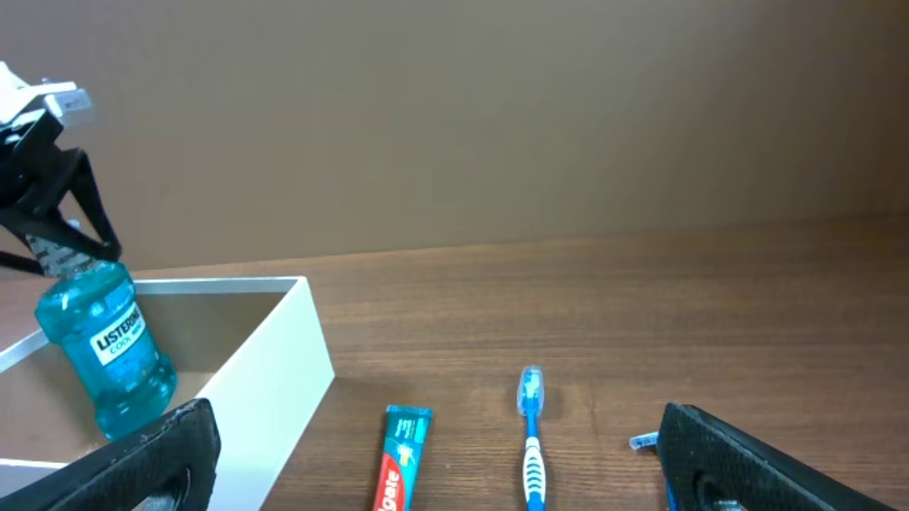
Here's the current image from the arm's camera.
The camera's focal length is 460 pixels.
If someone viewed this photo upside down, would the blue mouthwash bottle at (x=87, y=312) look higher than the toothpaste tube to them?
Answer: no
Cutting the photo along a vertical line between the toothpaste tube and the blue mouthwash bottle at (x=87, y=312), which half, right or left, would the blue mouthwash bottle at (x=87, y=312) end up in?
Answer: left
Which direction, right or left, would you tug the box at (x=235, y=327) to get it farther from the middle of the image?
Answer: left
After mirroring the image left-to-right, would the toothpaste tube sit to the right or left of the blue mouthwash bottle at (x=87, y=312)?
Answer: left
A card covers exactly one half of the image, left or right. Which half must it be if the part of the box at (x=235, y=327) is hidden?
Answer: left
